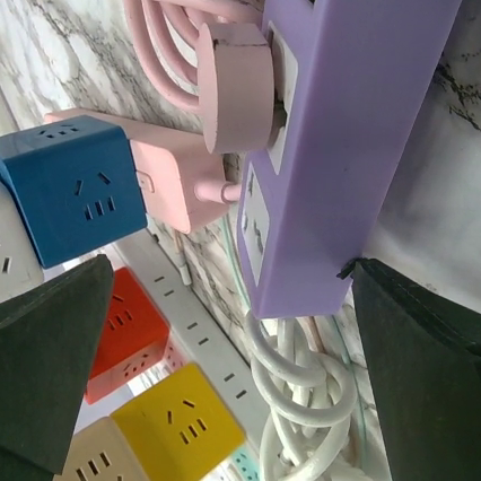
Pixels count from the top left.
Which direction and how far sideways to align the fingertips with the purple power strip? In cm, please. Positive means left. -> -2.9
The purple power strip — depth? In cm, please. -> 9.0
